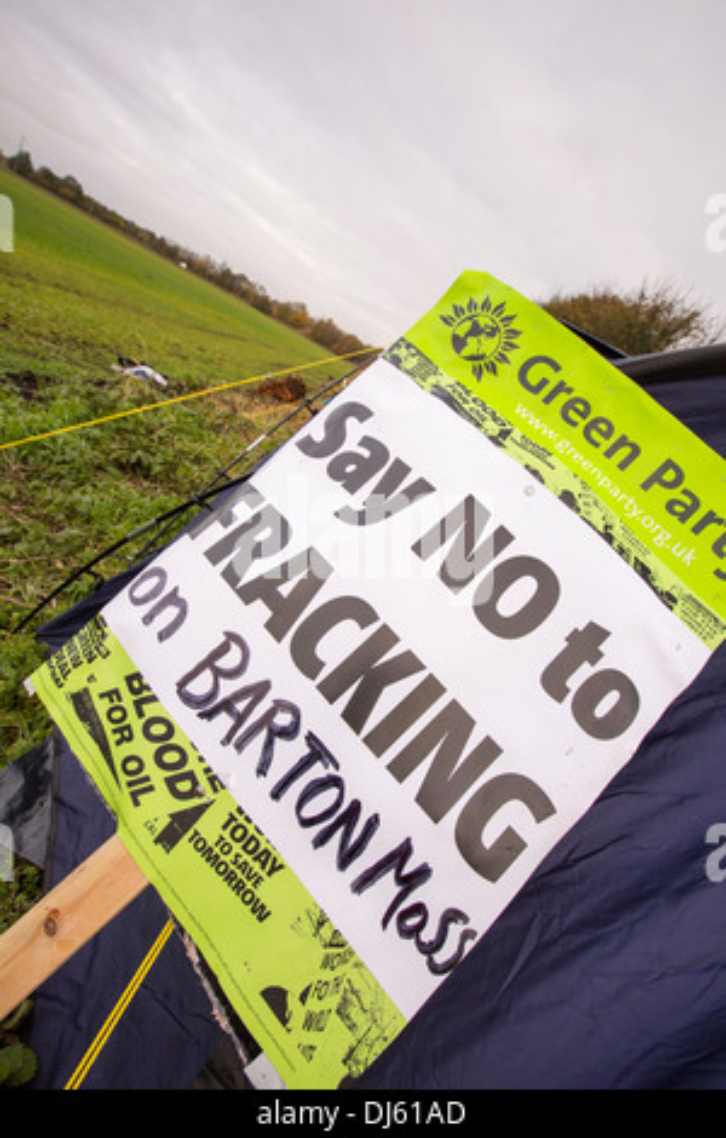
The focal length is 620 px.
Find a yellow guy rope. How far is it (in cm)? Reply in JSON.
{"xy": [119, 1008], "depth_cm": 62.7}
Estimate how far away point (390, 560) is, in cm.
46.3
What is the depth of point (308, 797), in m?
0.427
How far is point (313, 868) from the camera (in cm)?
41.5
